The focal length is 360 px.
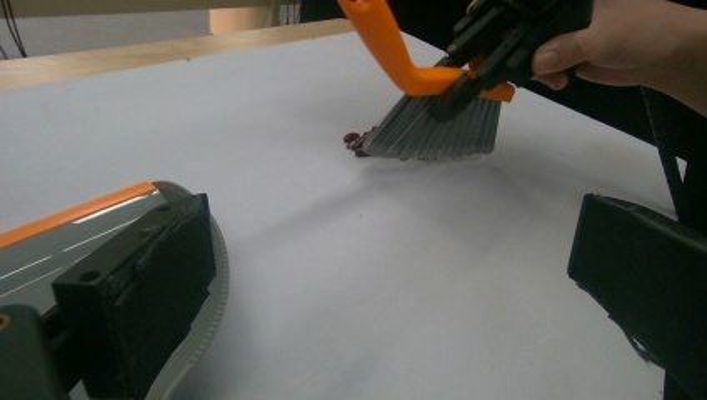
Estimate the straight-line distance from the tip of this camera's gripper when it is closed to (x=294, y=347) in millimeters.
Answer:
114

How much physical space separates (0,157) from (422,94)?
0.979 ft

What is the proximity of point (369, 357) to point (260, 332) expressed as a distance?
2.31 inches

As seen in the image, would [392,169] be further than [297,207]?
Yes

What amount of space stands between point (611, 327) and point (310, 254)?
0.20 m

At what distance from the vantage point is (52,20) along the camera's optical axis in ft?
3.79

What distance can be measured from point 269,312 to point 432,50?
0.54 m

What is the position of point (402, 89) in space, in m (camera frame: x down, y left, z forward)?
(-0.083, -0.037, 0.269)

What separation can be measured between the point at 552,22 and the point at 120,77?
381mm

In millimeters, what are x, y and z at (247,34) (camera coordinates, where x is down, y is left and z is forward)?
(-248, 158, 539)

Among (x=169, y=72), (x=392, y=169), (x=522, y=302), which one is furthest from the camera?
(x=169, y=72)

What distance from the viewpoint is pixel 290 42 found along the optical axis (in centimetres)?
51.4

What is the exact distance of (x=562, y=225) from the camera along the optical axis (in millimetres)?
313

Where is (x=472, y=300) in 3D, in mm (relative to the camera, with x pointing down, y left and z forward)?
(65, -77, 234)

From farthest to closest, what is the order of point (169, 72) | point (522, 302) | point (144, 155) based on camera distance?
1. point (169, 72)
2. point (144, 155)
3. point (522, 302)

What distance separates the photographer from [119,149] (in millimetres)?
274

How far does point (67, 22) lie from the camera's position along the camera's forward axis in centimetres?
118.9

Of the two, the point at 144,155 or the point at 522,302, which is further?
the point at 144,155

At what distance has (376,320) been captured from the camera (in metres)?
0.21

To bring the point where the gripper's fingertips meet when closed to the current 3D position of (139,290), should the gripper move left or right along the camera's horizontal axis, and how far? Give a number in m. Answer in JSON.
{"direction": "left", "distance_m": 0.047}

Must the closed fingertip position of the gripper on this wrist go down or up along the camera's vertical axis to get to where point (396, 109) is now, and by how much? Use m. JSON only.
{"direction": "up", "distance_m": 0.074}

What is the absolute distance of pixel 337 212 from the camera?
27.0 centimetres

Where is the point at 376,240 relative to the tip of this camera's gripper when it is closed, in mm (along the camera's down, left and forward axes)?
(27, -6, 145)

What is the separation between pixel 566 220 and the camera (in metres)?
0.32

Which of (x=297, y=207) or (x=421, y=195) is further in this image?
(x=421, y=195)

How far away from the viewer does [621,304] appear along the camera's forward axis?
0.253 ft

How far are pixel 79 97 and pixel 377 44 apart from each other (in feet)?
0.87
